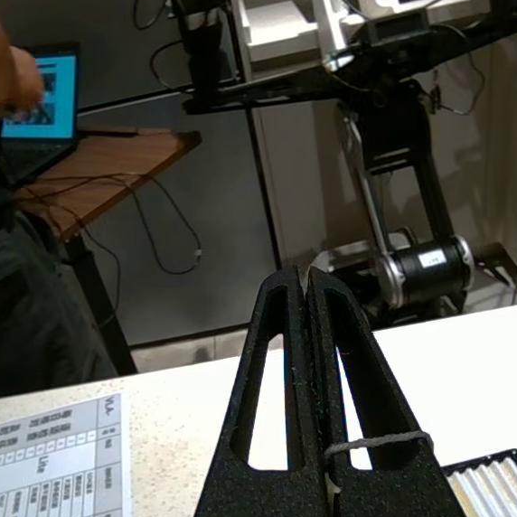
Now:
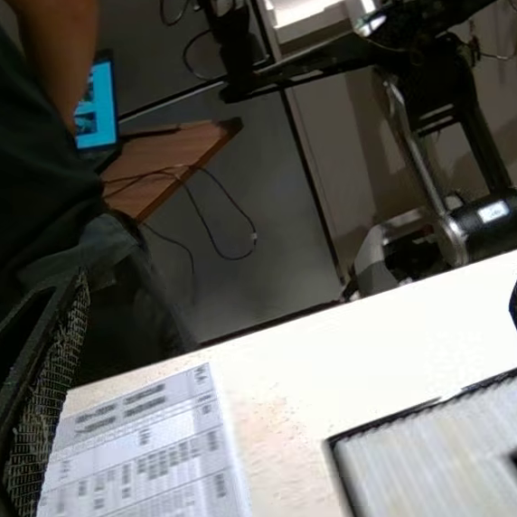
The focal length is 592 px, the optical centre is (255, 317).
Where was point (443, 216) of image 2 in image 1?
[385, 255]
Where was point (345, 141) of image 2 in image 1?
[304, 165]
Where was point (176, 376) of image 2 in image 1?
[85, 403]
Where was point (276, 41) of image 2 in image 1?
[248, 58]
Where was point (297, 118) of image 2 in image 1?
[260, 137]
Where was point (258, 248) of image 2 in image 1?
[206, 257]
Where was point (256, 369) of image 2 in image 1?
[164, 407]
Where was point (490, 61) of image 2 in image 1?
[447, 112]
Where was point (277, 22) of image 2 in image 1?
[252, 39]
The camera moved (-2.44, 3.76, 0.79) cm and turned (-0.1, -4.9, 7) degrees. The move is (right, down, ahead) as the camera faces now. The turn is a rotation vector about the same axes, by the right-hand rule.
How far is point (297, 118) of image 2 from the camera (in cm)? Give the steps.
Match in image 1: (260, 137)
Lens distortion: small
Corrected for the turn = (260, 137) rotated by (0.1, 4.9, -7) degrees = (289, 133)
Parallax in y = 133 − 118 = 15 px
Pixels from centre = 133 − 317 = -184 px
Depth = (focal length × move down − pixels from centre × move ahead) / parallax = (592 × 3.76 − (-184) × 0.79) / 15 = (2225.92 − (-145.36)) / 15 = 2371.28 / 15 = 158.1 cm
